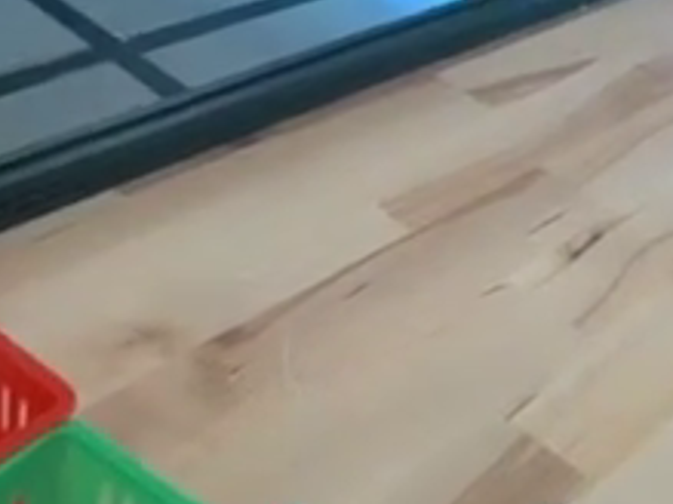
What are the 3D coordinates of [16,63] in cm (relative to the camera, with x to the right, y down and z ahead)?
(-69.2, -40.4, 222.3)

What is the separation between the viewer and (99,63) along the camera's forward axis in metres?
2.27

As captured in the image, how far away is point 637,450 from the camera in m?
0.34

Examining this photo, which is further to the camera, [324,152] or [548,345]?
[324,152]

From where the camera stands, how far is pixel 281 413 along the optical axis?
0.33m

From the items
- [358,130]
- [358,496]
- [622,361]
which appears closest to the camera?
[358,496]

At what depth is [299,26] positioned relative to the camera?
8.335ft

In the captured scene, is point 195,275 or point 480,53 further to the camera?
point 480,53

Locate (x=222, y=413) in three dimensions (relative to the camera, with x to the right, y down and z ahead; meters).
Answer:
(-0.038, 0.054, 0.331)

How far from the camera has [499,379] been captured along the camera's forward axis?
1.189 ft

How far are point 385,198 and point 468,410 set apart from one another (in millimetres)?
129

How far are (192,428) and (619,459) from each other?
147 millimetres

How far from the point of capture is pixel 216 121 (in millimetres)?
458

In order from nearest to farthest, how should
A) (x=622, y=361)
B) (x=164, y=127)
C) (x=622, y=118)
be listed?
(x=622, y=361) → (x=164, y=127) → (x=622, y=118)

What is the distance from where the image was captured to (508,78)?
555 mm

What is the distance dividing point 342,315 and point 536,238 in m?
0.11

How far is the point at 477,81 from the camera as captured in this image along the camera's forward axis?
547mm

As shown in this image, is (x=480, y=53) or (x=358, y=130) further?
(x=480, y=53)

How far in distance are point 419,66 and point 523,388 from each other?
242mm

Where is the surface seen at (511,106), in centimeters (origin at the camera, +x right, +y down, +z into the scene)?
(9.1, -7.5, 53.1)

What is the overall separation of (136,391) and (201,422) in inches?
1.00

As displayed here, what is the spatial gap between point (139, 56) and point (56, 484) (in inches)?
85.36

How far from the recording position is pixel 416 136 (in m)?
0.49
